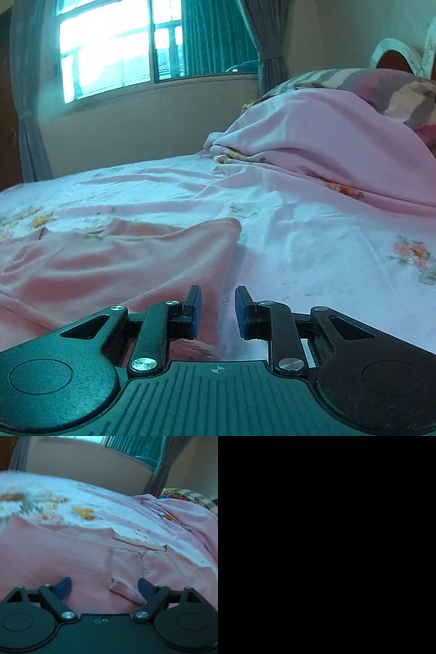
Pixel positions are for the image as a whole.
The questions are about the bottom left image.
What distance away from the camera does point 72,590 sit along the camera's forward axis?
13.4 centimetres

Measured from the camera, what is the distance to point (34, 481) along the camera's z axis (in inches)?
19.56

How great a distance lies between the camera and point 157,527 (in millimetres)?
477

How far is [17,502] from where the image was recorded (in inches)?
10.60

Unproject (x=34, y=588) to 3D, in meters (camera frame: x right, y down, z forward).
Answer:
(-0.083, 0.048, 0.114)

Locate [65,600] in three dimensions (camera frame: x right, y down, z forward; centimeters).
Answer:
(-4.8, 6.0, 12.2)

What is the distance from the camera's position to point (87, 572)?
167 mm

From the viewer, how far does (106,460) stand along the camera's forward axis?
1.270m

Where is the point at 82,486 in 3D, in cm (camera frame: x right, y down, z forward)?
(-15.2, -34.3, 66.4)

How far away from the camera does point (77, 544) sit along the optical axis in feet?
0.683

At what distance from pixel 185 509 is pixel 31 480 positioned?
86.8cm

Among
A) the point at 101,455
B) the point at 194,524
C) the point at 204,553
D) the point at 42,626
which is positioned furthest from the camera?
the point at 101,455

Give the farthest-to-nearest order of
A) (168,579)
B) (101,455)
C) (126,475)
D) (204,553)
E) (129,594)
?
(126,475) > (101,455) > (204,553) > (168,579) > (129,594)

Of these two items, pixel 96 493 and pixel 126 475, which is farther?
pixel 126 475

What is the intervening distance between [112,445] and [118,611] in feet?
7.090

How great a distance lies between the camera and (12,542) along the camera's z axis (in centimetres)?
14.3

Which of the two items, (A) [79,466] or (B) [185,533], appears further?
(A) [79,466]

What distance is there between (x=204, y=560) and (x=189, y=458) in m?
1.802

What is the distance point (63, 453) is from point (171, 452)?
4.478 ft

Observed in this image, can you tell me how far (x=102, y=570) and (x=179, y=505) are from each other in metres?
0.660

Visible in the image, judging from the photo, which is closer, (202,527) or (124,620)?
(124,620)

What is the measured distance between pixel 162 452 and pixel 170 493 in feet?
3.254

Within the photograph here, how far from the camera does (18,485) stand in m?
0.401
